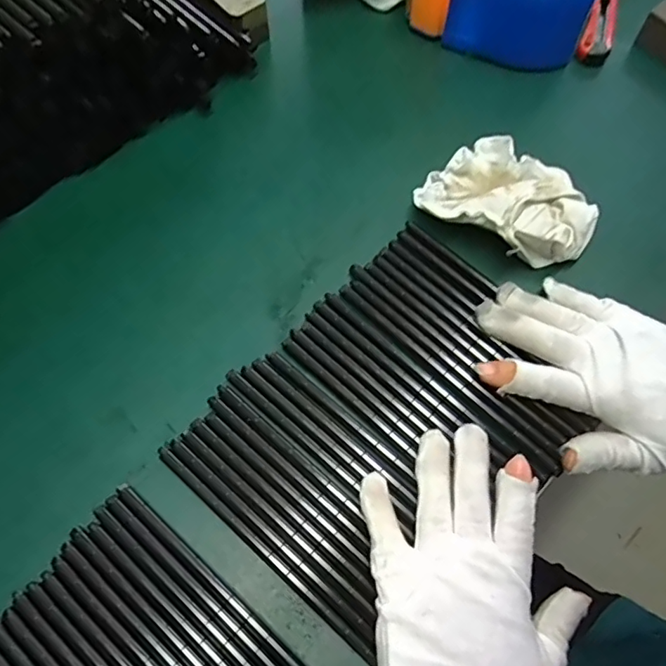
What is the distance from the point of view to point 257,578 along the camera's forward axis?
0.278m

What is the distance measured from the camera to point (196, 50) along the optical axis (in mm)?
407

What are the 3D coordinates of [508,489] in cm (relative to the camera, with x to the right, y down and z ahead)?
(9.5, 8.4, 27.9)

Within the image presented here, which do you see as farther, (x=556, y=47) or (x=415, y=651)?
(x=556, y=47)

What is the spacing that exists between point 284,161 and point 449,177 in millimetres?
121

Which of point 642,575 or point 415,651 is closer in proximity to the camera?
point 415,651

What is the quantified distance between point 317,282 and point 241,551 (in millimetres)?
175

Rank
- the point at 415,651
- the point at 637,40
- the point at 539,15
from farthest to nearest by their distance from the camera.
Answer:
the point at 637,40 > the point at 539,15 > the point at 415,651

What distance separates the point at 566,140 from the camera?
0.442 meters

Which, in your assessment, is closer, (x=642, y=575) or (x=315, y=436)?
(x=315, y=436)

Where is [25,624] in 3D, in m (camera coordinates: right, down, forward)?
(-0.156, 0.149, 0.271)

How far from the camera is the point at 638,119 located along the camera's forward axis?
439 millimetres

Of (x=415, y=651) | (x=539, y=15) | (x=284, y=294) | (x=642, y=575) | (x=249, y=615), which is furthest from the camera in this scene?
(x=642, y=575)

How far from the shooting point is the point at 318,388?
0.322 metres

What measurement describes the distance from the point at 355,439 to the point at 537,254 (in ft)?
0.575

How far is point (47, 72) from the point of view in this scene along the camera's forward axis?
0.352m

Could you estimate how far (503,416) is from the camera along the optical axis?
1.023 ft

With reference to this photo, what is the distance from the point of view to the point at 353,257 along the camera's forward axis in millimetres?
367

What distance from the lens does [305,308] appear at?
0.352 meters

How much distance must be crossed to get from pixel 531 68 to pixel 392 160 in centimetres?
15.7

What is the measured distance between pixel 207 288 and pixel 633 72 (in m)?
0.394

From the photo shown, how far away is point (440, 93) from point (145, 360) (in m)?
0.305

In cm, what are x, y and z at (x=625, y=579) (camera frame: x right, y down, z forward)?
(57.8, 48.7, 98.9)
